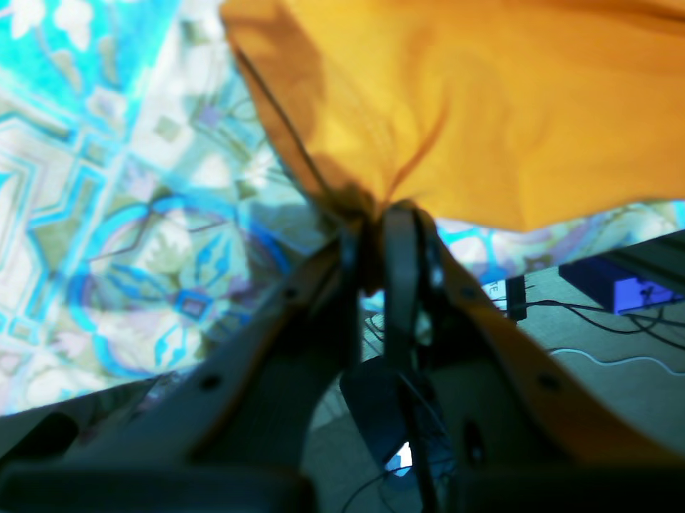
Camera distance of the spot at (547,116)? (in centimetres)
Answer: 13.2 centimetres
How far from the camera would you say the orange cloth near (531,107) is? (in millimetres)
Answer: 130 millimetres
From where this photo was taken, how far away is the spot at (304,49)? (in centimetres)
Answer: 13.0 centimetres
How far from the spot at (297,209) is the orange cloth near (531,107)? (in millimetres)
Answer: 93 millimetres
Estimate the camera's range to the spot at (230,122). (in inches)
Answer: 5.8 inches
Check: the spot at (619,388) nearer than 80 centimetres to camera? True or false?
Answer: false
